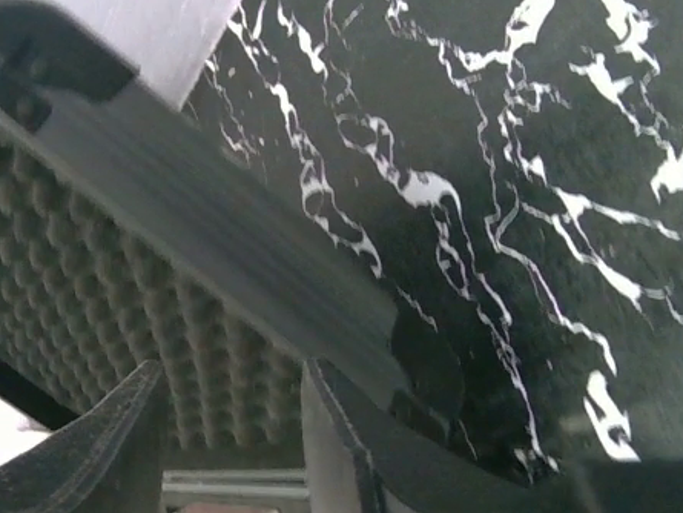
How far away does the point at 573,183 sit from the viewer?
25.0 cm

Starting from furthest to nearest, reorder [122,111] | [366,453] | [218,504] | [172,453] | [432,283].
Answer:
[172,453] → [218,504] → [432,283] → [122,111] → [366,453]

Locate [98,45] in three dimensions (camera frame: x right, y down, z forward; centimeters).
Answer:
(-6.9, -6.0, 18.5)

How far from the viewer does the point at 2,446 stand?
627mm

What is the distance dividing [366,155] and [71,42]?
0.564 feet

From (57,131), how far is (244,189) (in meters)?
0.059

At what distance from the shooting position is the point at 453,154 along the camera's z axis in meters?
0.289

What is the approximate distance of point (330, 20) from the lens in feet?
1.115

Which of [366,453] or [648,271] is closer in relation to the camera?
[366,453]

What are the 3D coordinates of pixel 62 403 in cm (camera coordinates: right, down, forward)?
(-20.0, 10.5, 44.9)

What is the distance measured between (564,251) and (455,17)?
0.344ft

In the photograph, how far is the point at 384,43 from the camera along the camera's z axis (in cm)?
31.3

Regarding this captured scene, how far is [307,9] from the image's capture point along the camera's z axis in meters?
0.353

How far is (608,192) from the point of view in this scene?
0.789ft

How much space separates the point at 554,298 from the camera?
0.259 metres

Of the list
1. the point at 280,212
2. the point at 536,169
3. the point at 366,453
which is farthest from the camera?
the point at 536,169

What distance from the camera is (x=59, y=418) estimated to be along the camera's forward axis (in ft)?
1.488

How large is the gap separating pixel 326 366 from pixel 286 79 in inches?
10.31

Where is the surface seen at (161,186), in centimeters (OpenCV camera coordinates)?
(-5.1, -2.0, 18.3)

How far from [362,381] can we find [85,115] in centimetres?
11.4

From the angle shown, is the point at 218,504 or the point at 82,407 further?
the point at 82,407

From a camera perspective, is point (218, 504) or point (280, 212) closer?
point (280, 212)

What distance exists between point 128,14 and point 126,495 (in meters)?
0.353
